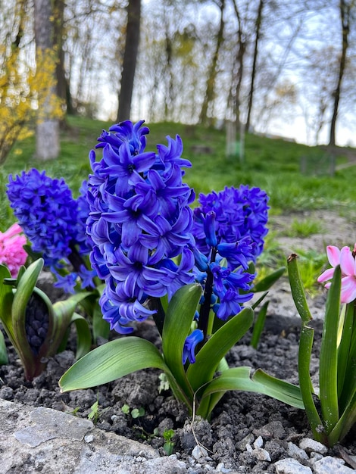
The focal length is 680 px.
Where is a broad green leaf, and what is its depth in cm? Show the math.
Pixel: (329, 356)
Edges: (326, 433), (338, 265)
Size in pixels = √((338 − 326)² + (433 − 265)²) = 168 px
Physical size ≈ 11.0 cm
Distance = focal length × physical size / size in pixels = 680 × 11.0 / 168 = 44.5 cm
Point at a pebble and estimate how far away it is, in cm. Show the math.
Pixel: (291, 467)
Edges: (274, 465), (312, 471)
Size in pixels = √((312 − 274)² + (471 − 465)²) = 38 px
Physical size ≈ 2.5 cm
Distance = focal length × physical size / size in pixels = 680 × 2.5 / 38 = 44.7 cm
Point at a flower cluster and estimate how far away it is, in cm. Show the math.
Pixel: (138, 222)
Edges: (131, 329), (138, 122)
Size in pixels = √((138 − 131)² + (329 − 122)²) = 207 px
Physical size ≈ 13.6 cm
Distance = focal length × physical size / size in pixels = 680 × 13.6 / 207 = 44.7 cm
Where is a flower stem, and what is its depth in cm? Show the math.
Pixel: (207, 300)
Edges: (204, 341), (213, 247)
Size in pixels = √((213 − 204)² + (341 − 247)²) = 94 px
Physical size ≈ 7.1 cm
Distance = focal length × physical size / size in pixels = 680 × 7.1 / 94 = 51.4 cm
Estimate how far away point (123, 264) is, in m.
0.445
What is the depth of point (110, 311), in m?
0.476
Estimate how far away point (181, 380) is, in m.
0.504
